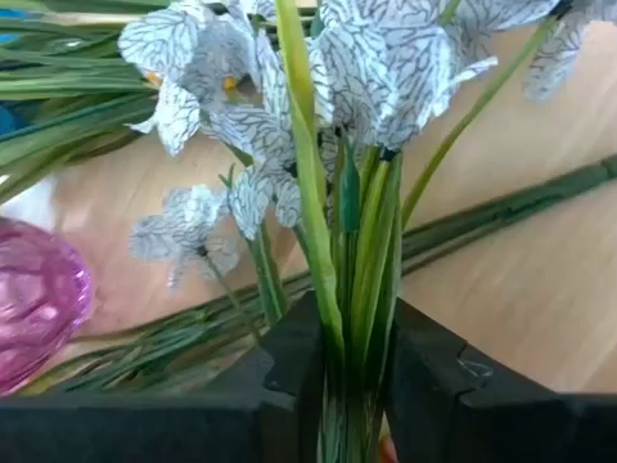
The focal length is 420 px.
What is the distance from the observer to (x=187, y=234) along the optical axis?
136 millimetres

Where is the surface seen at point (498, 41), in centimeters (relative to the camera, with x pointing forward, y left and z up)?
(11.1, -5.1, 5.1)

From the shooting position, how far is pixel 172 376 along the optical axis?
0.14 meters

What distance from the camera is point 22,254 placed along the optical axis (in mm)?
134

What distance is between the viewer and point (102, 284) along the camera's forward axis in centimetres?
15.3

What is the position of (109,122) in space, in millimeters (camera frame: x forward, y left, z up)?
(129, 62, 34)

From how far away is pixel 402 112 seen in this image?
0.08 metres

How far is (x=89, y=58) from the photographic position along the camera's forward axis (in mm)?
130

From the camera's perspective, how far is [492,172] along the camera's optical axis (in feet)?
0.38

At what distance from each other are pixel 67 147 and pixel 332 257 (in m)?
0.11

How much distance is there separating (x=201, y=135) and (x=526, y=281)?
109 mm

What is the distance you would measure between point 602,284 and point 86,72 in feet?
0.52

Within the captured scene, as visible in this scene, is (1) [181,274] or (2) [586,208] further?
(1) [181,274]

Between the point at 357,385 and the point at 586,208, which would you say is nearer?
the point at 357,385

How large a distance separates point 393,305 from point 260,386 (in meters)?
0.04

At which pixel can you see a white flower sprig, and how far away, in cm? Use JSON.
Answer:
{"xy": [320, 77], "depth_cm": 8.4}

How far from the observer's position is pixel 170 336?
0.470 feet

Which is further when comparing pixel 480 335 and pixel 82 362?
pixel 82 362
